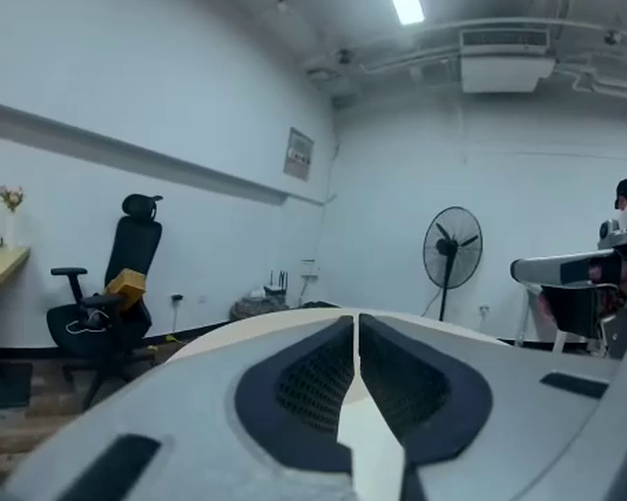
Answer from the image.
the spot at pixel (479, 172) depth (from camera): 1.71 m.
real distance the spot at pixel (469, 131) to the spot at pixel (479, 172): 0.53 m.
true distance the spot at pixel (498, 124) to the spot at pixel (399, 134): 1.23 m.
